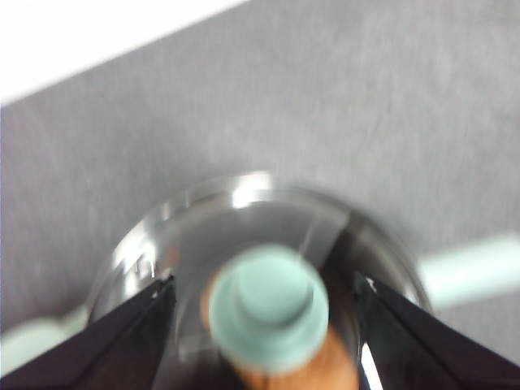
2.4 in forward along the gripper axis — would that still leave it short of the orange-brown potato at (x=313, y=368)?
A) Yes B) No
B)
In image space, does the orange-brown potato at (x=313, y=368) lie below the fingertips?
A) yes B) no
A)
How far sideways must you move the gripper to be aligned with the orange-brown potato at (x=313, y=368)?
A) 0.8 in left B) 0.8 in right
B)
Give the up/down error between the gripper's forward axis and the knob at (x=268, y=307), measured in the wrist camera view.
0.5 in down.
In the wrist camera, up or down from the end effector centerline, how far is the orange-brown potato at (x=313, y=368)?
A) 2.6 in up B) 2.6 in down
B)
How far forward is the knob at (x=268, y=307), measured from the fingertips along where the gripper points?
0.2 in.
